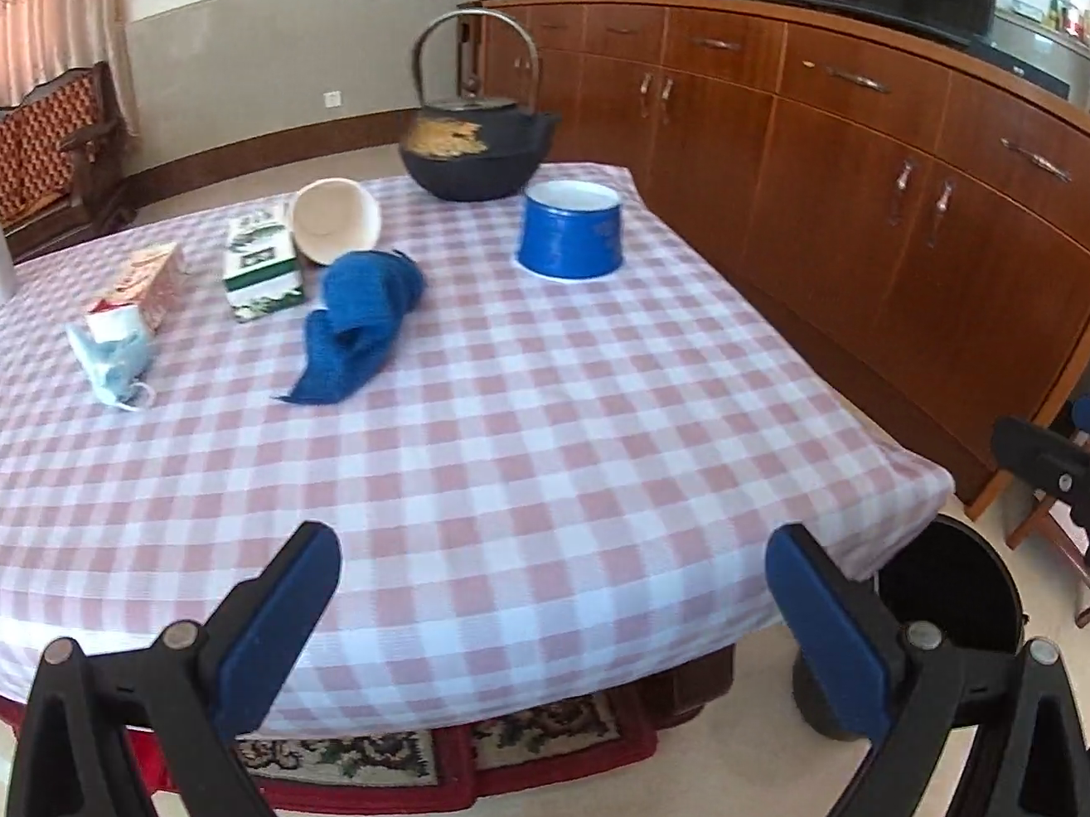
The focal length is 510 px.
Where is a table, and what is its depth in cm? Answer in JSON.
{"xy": [563, 414], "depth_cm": 24.7}
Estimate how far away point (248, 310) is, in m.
0.300
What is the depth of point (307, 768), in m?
0.344
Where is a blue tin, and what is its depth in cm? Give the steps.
Pixel: (571, 232)
Edge pixels: (520, 230), (621, 230)
Apparent span = 621 − 520 = 101 px
Real span ≈ 7.1 cm
Distance = focal length × real span ÷ apparent span = 510 × 7.1 ÷ 101 = 35.9 cm
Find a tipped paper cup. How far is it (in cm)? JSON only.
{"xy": [335, 221], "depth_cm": 35.4}
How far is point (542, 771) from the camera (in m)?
0.380
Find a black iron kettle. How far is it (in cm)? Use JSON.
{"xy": [472, 145], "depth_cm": 41.2}
